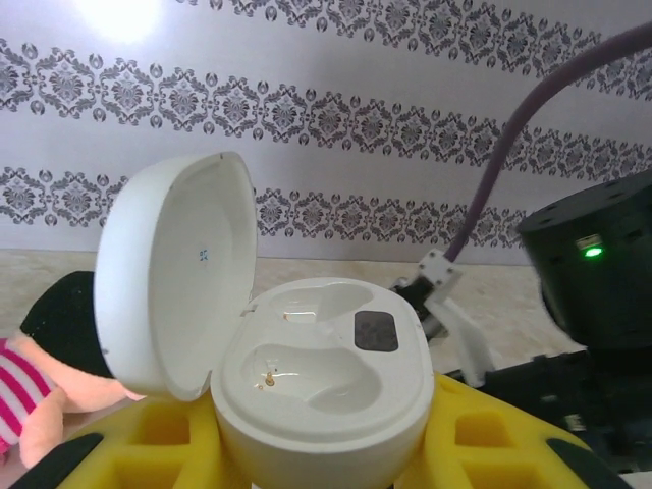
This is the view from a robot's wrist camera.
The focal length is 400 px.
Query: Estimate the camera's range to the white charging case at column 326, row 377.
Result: Approx. 0.072m.
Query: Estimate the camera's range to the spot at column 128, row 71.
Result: Approx. 0.437m.
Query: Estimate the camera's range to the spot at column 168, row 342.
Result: Approx. 0.068m.
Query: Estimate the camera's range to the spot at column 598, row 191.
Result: Approx. 0.183m.
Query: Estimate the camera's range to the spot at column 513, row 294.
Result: Approx. 0.617m.
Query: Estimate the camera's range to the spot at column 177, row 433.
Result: Approx. 0.071m.
